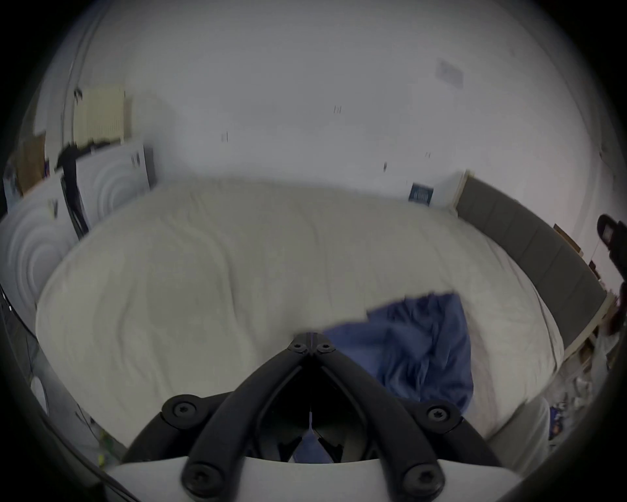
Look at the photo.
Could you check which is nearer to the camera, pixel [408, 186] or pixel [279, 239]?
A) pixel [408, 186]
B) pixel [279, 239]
B
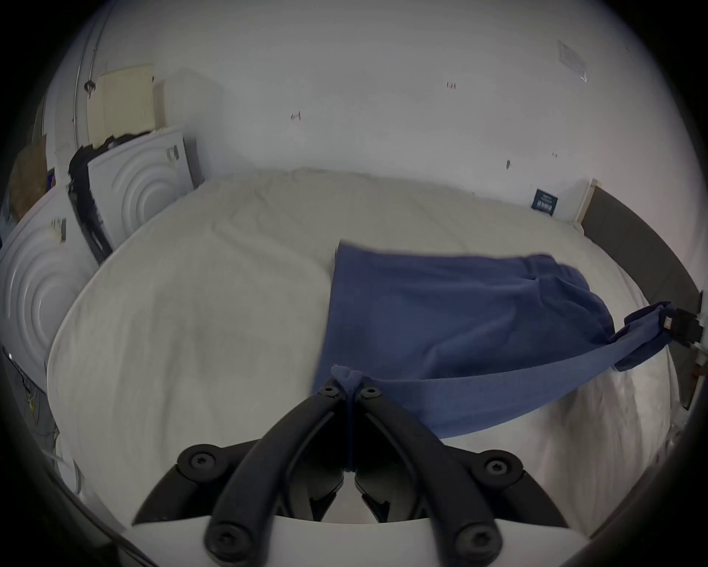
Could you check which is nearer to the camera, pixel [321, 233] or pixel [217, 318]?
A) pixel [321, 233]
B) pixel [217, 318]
B
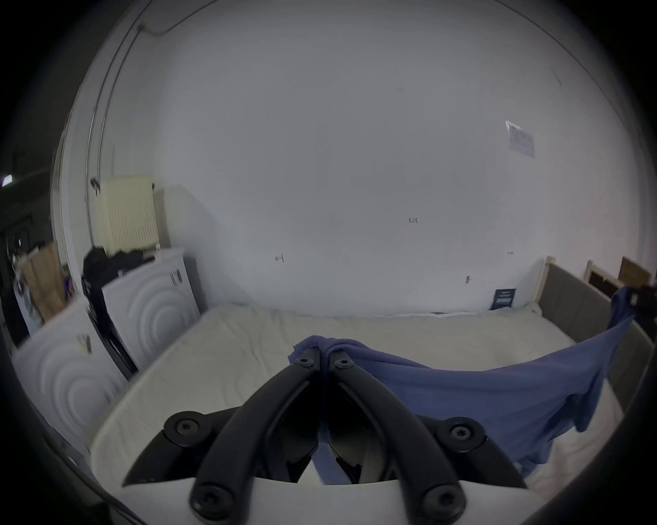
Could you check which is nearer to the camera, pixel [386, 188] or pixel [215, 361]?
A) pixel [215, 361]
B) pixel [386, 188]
A
